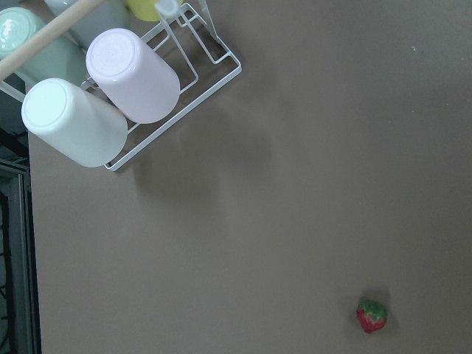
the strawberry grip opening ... 3 cm
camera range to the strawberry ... 37 cm
